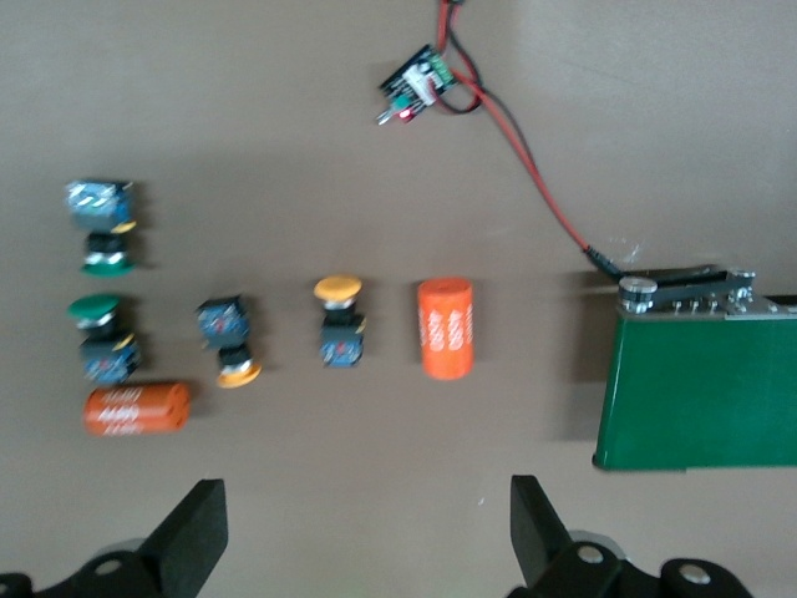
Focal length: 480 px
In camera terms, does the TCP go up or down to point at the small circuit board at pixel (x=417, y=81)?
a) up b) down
a) up
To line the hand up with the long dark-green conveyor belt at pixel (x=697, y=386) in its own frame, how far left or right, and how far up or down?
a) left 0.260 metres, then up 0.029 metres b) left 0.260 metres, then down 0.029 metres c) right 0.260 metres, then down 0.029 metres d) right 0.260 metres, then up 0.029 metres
c) right 0.260 metres, then down 0.029 metres
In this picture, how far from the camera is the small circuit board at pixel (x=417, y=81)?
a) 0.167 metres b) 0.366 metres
b) 0.366 metres
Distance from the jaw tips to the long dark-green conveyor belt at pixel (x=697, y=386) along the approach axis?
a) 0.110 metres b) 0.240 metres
b) 0.240 metres
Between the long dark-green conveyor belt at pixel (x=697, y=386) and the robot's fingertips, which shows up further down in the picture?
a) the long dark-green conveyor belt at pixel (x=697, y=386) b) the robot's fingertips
b) the robot's fingertips
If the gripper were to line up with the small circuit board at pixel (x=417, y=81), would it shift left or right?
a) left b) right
b) right
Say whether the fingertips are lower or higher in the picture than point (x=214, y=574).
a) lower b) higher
b) higher
